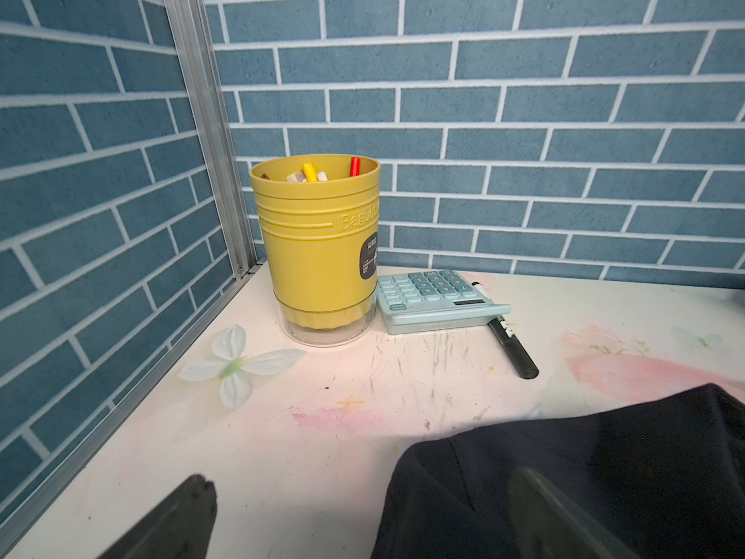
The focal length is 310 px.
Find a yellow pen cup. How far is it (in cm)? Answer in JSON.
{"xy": [319, 250], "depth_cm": 26.5}
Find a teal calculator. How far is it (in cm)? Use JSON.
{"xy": [437, 299], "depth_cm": 33.9}
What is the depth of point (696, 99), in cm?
33.7
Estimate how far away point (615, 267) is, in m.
0.44
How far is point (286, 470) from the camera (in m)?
0.22
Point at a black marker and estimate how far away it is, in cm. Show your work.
Position in the image: (511, 339)
Opposite edges: (493, 318), (533, 378)
Apparent size = √((533 − 493)² + (378 − 318)²) = 72 px
Physical size ≈ 7.0 cm
Depth = focal length × physical size ÷ apparent size = 310 × 7.0 ÷ 72 = 30.1 cm
